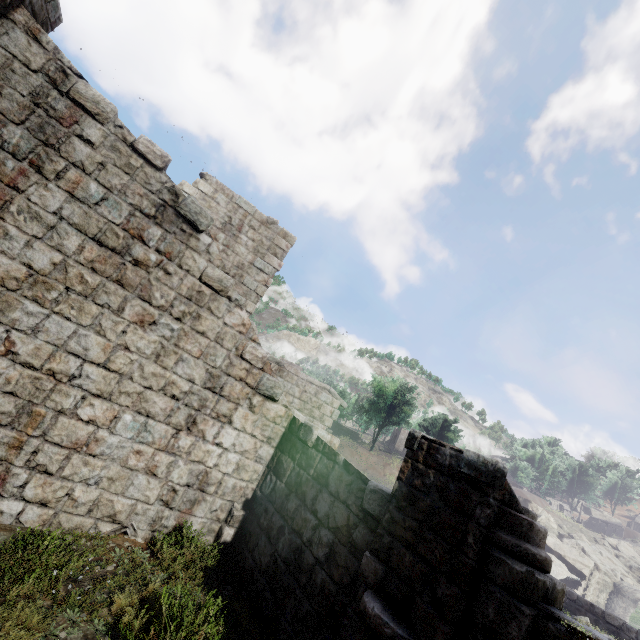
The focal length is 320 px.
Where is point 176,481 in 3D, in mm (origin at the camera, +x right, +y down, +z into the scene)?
(-2962, 3334, 6605)

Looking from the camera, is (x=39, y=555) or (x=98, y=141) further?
(x=98, y=141)

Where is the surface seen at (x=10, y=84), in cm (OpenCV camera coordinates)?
(-512, -390, 529)

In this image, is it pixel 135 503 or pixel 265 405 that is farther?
pixel 265 405

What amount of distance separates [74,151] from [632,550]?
72.5m

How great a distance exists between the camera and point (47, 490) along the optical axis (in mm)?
5461

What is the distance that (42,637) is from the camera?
3.66 m

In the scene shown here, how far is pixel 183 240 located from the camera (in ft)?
22.0

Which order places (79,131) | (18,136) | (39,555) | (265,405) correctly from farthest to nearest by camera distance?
1. (265,405)
2. (79,131)
3. (18,136)
4. (39,555)

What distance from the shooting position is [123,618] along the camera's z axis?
4.15 m

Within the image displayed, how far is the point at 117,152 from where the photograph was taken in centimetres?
609

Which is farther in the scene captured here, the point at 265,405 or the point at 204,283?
the point at 265,405

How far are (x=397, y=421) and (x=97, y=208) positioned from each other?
46550 mm

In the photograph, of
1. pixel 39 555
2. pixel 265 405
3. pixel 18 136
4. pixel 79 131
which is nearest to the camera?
pixel 39 555

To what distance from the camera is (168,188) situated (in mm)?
6566

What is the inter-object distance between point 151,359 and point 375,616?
5.46m

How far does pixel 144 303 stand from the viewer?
6.29 m

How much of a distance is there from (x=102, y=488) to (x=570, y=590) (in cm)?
2295

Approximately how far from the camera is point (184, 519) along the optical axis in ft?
22.0

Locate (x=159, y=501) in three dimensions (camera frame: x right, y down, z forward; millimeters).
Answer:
(-3223, 3645, 6426)

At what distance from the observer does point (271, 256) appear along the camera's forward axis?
41.7 feet

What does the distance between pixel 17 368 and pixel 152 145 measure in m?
4.73

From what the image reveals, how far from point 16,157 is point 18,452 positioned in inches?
192
